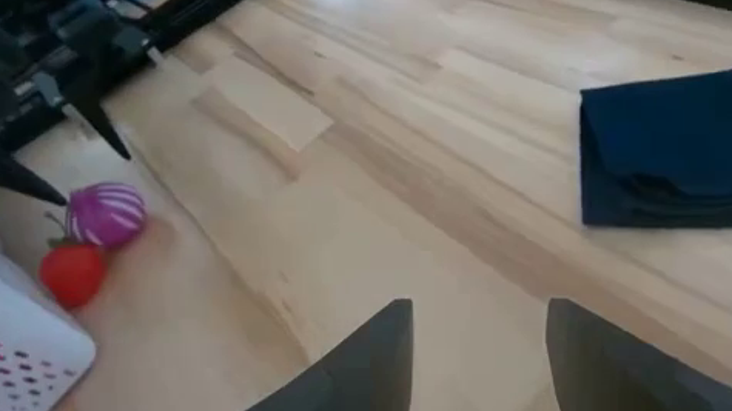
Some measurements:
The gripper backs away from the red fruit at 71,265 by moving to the right.
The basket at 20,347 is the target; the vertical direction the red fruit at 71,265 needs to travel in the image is down.
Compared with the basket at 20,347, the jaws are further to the right in the image.
